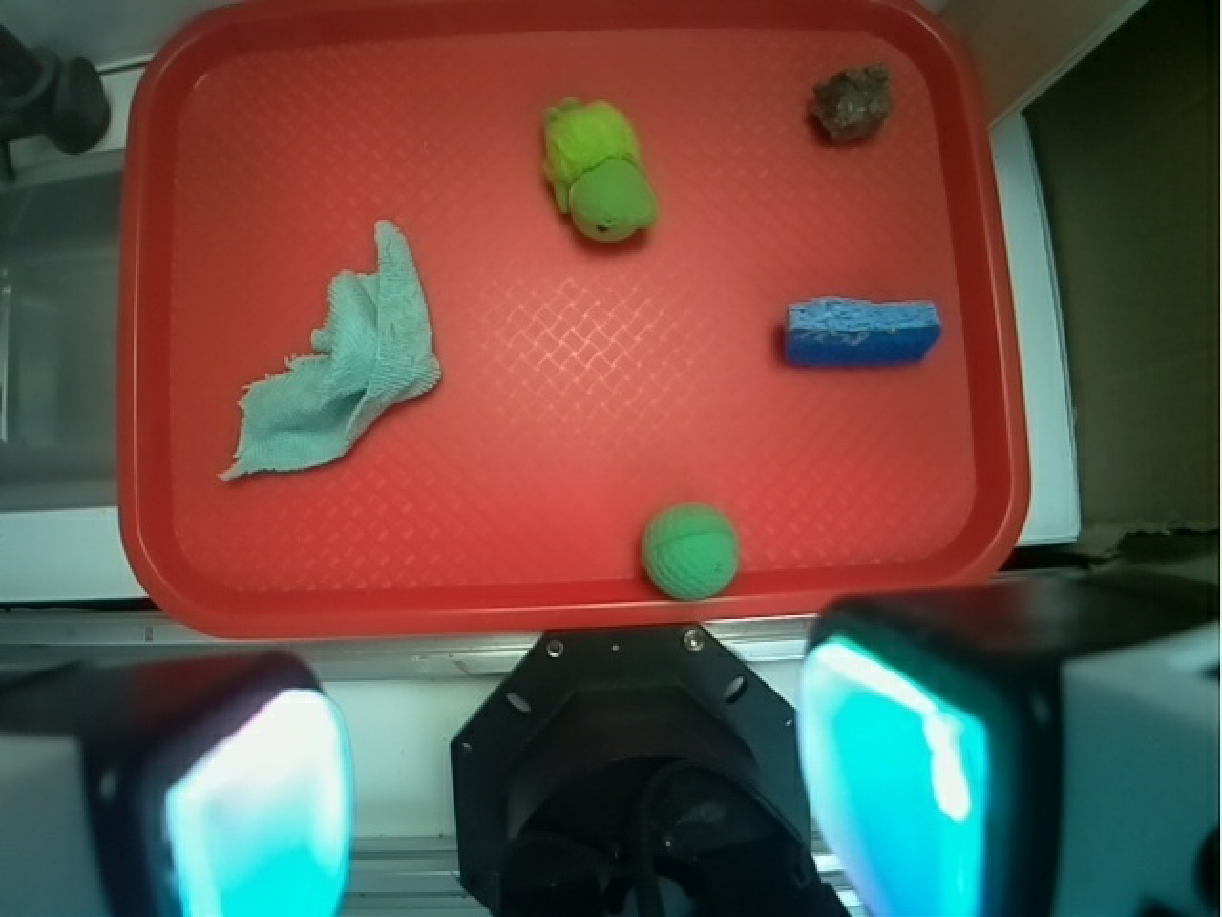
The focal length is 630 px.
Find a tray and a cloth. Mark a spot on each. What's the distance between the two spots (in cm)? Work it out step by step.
Tray: at (573, 438), depth ≈ 29.0 cm
Cloth: at (346, 373), depth ≈ 26.5 cm
Difference in the image plane ≈ 9.9 cm
Depth difference = 29.0 - 26.5 = 2.5 cm
Total distance = √(difference in the image plane² + depth difference²) = √(9.9² + 2.5²) = 10.2 cm
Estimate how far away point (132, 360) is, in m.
0.27
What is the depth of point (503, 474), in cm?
28.8
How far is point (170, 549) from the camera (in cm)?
27.9
